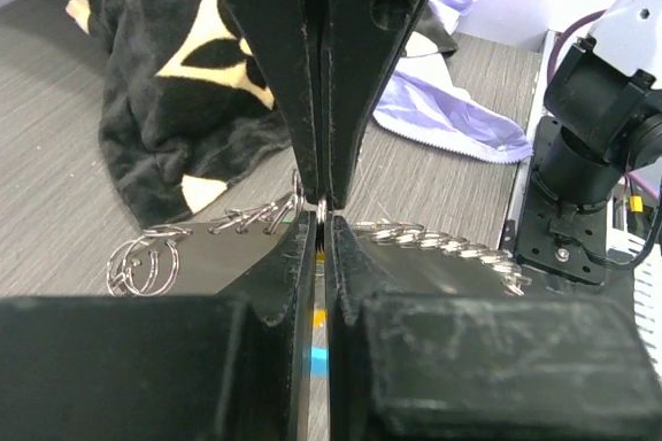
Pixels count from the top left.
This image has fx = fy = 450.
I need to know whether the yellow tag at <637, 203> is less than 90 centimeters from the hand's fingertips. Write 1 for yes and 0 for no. 1
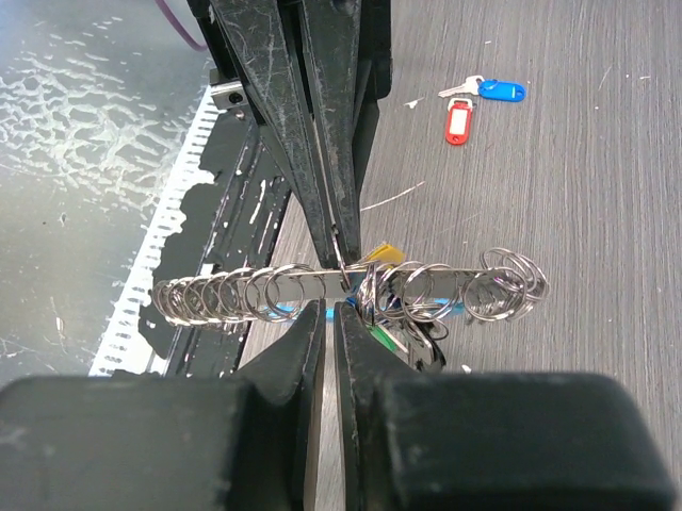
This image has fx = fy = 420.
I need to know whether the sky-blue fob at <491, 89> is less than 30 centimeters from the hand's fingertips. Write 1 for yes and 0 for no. 0
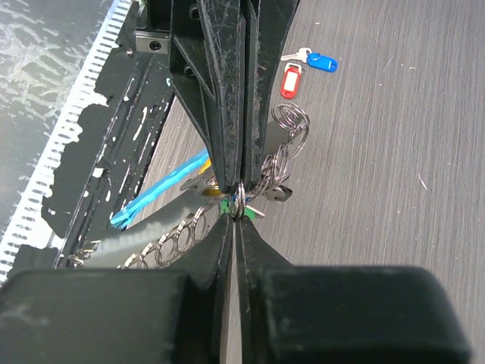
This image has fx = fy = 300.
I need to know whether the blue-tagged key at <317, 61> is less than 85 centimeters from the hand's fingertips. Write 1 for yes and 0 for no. 1
